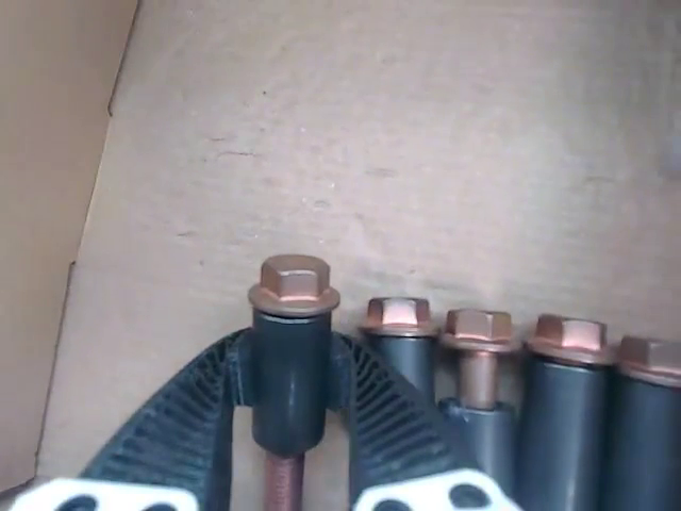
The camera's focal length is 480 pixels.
From where the picture was taken, the cardboard box is about 165 millimetres away.
To fit around the black sleeve, the fingers should spread 18 millimetres.
The vector from the copper bolt located at column 292, row 285 to the black sleeve located at column 287, row 378 has a length of 21 millimetres.
